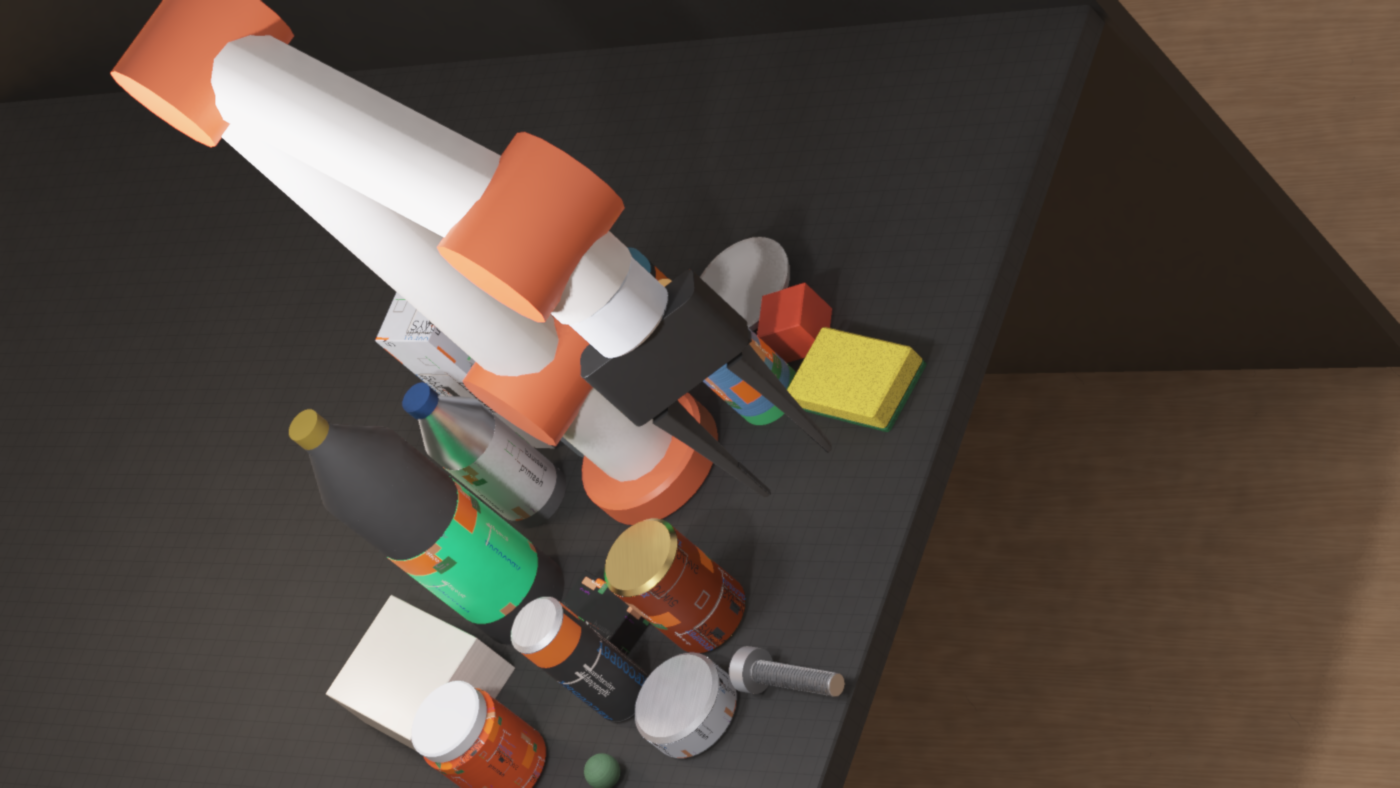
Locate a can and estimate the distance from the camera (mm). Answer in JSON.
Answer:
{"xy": [685, 705], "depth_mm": 3277}

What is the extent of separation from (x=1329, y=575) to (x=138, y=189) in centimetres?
132.3

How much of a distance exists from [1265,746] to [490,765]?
823 mm

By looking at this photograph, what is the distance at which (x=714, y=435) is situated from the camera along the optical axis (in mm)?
3468

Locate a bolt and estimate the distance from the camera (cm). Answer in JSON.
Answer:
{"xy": [766, 672], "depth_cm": 325.5}

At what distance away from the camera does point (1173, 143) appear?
3.66 meters

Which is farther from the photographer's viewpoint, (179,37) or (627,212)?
(627,212)

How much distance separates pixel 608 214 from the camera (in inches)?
114.97

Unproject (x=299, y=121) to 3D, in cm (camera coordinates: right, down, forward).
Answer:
(-30.0, -20.4, 296.6)

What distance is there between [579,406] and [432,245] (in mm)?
241

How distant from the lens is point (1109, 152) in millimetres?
3714

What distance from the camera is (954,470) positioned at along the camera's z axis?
164.72 inches

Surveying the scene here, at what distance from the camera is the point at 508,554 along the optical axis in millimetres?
3435

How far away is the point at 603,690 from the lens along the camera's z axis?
3.32 meters

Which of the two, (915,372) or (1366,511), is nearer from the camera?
(915,372)

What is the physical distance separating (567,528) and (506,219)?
68.6 cm

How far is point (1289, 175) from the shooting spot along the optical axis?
13.530 ft

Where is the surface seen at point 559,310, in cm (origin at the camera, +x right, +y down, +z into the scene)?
(-10.4, -6.2, 294.3)

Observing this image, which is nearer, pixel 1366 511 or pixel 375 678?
pixel 375 678
